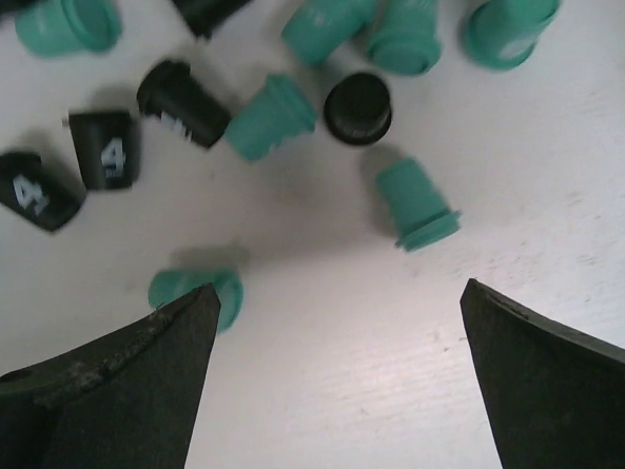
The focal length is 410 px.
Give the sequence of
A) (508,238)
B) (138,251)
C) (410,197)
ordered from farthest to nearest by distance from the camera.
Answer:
(138,251), (508,238), (410,197)

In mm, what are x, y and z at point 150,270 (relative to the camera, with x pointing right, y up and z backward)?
(-97, -21, -246)

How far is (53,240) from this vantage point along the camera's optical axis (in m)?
0.251

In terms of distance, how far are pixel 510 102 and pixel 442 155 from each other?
0.045m

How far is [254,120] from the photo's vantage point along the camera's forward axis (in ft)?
0.666

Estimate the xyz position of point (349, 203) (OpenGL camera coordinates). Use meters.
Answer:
(0.021, 0.017, -0.231)

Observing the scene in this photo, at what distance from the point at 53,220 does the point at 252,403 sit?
154 mm

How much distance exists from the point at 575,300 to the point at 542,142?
88mm

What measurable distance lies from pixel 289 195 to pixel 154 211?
81mm

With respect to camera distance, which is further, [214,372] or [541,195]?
[214,372]

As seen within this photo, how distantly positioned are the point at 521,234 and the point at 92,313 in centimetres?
25.5

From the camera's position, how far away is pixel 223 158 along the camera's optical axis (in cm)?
23.5

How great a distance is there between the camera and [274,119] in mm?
201

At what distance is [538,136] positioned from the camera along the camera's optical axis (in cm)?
21.8

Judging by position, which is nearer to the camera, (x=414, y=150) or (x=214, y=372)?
(x=414, y=150)

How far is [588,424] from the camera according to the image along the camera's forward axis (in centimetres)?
7.2

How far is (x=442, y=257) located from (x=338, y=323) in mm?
69

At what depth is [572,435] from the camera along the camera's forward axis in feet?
0.251

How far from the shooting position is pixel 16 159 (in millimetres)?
221

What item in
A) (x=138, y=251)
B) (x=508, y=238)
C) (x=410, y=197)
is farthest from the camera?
(x=138, y=251)

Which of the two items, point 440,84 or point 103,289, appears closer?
point 440,84

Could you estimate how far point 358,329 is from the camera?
0.237m

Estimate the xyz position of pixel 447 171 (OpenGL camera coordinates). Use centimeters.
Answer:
(7.4, 3.5, -22.4)
